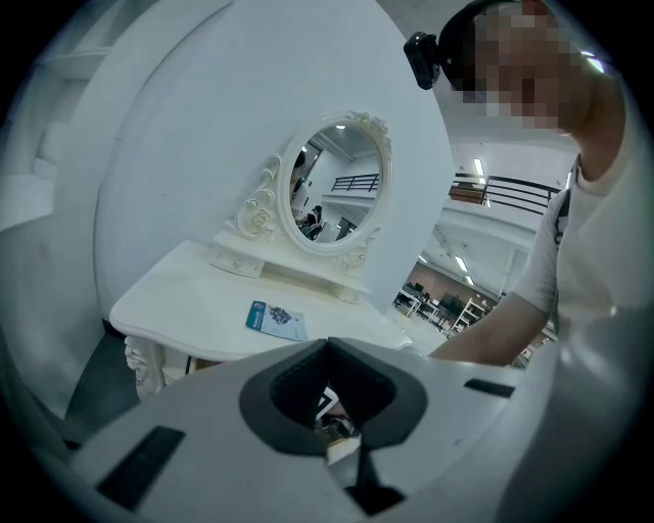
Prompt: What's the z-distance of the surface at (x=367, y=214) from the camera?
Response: ~775 millimetres

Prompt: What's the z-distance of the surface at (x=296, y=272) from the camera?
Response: ~668 millimetres

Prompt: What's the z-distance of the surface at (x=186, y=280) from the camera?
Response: ~309 millimetres

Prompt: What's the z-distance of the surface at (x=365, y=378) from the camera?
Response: ~65 millimetres

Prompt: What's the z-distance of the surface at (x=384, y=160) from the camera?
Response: ~665 millimetres

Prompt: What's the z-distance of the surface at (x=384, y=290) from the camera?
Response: ~1066 millimetres

